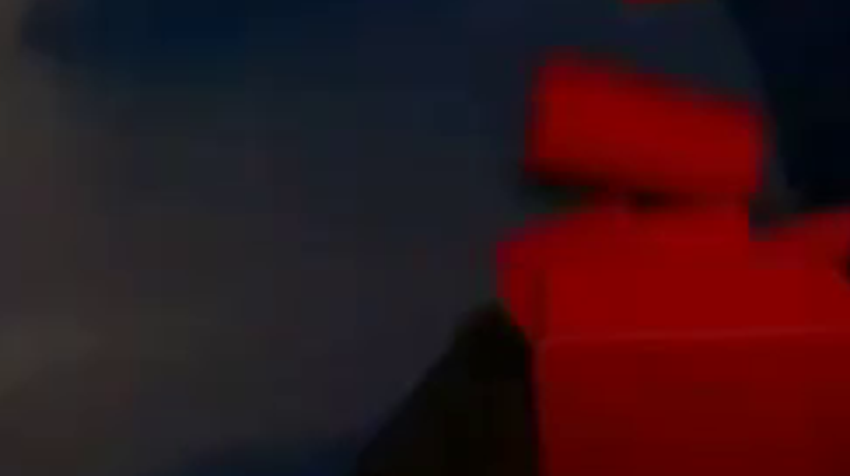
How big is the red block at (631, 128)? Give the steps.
Actual size ≈ 6.4 cm
Edges: (534, 114), (766, 149)
Size in the image = sqrt((766 - 534)^2 + (149 - 114)^2) = 235 px
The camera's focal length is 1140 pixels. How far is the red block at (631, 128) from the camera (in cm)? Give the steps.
Distance = focal length * actual size / size in the image = 1140 * 6.4 / 235 = 31.0 cm
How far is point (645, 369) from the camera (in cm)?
9.2
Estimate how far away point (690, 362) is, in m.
0.093
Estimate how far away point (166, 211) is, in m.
0.283
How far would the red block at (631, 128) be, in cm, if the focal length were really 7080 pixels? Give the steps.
Distance = focal length * actual size / size in the image = 7080 * 6.4 / 235 = 192.8 cm
